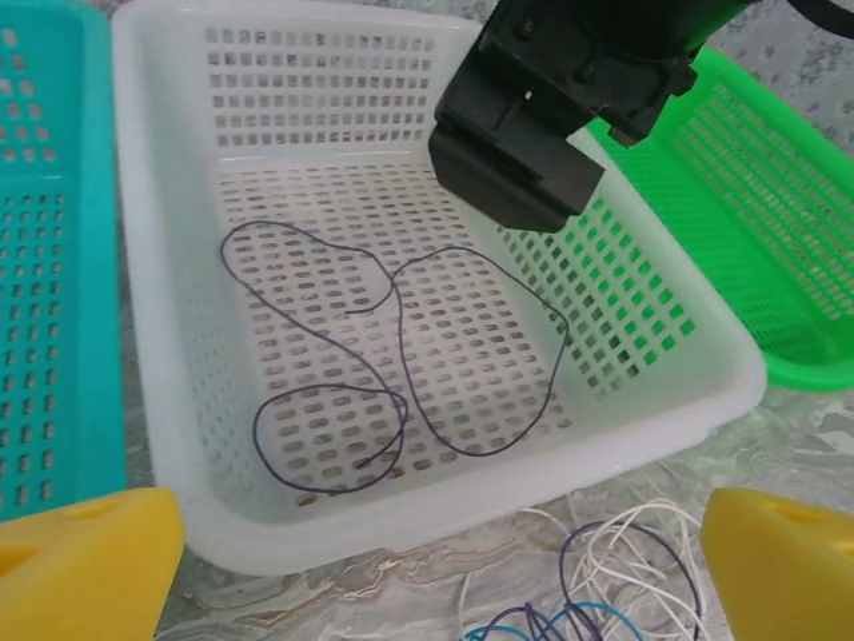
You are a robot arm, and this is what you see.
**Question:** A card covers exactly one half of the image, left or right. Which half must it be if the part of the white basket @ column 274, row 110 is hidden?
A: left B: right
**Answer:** A

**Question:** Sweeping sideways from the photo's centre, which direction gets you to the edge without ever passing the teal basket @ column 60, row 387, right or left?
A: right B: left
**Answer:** A

